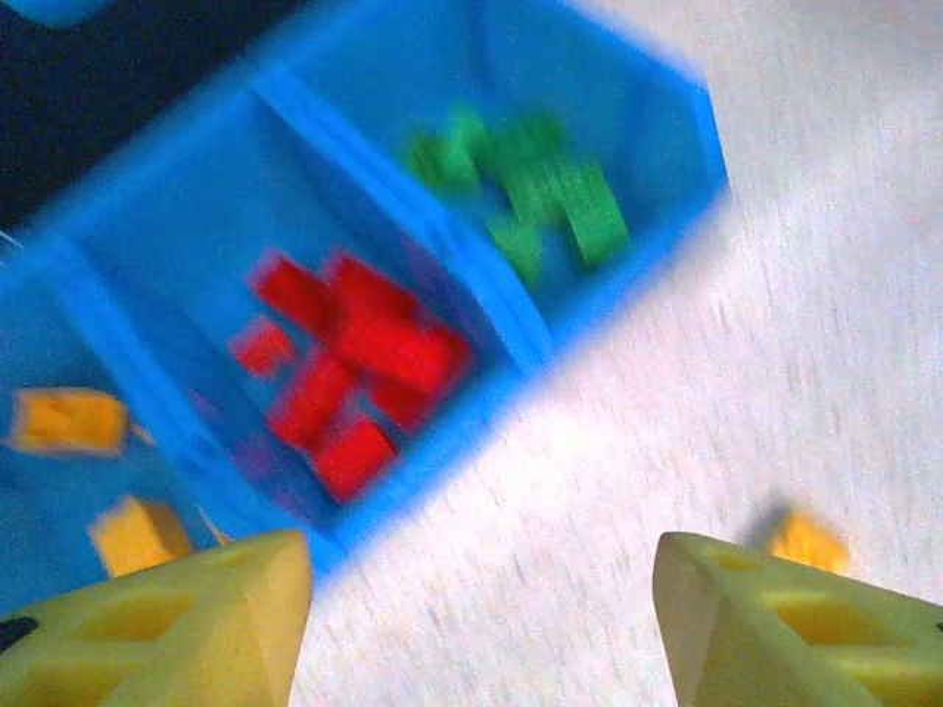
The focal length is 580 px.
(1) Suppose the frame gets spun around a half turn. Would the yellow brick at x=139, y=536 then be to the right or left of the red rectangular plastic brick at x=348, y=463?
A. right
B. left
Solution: A.
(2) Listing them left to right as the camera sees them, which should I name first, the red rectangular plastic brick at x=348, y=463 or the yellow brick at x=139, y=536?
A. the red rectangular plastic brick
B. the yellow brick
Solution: B.
